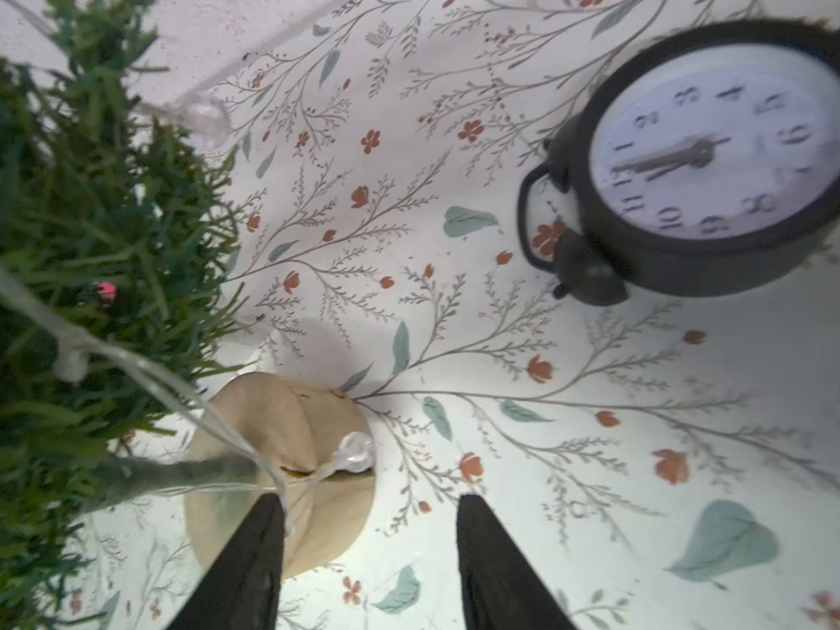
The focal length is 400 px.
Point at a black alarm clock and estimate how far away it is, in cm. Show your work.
Location: (719, 156)
Opposite edges: (675, 34), (756, 287)
Span in the image = √((756 - 675)² + (287 - 34)²) = 266 px
Real span ≈ 9.3 cm
Distance from the camera = focal length · real span / span in the image = 400 · 9.3 / 266 = 14.0 cm
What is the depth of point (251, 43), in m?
0.44
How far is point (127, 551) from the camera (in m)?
0.31
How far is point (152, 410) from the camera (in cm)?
11.0
